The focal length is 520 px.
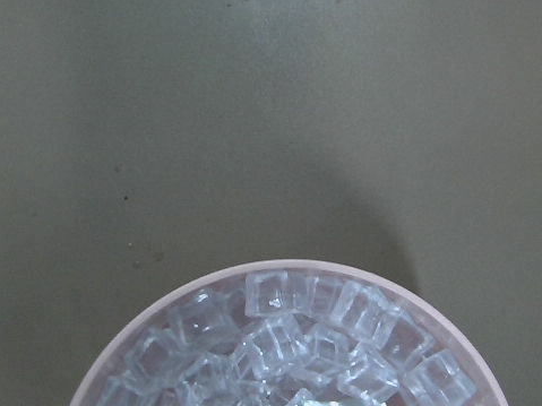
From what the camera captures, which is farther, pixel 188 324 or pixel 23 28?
pixel 23 28

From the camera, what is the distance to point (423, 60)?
1.020 ft

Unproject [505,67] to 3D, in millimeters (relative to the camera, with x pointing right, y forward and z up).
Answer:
(142, 311, 82)

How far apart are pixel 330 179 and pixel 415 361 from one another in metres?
0.116

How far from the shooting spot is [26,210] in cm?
31.2

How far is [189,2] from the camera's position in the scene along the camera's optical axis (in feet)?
1.020

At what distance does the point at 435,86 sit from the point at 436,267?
10.9 cm

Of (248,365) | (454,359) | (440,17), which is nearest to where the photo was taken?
(454,359)

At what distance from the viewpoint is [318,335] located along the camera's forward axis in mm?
251

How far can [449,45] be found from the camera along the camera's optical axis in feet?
1.020

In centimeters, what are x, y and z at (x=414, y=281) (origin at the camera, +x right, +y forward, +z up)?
(8.6, 31.2, -4.7)

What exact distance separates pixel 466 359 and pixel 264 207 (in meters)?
0.141

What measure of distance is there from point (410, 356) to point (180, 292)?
11.2 centimetres

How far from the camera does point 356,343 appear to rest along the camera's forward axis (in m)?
0.250

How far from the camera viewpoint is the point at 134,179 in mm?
312

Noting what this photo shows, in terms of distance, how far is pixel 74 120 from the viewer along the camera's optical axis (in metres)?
0.312

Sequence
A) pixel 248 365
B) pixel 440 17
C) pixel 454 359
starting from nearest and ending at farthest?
pixel 454 359 < pixel 248 365 < pixel 440 17

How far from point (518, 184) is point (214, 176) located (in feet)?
0.602

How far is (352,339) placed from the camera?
0.819 feet

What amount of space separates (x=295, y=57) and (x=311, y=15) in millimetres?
27

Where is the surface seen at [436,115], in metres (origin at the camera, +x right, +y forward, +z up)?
(0.100, 0.311, 0.053)

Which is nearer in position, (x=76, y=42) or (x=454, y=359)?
(x=454, y=359)
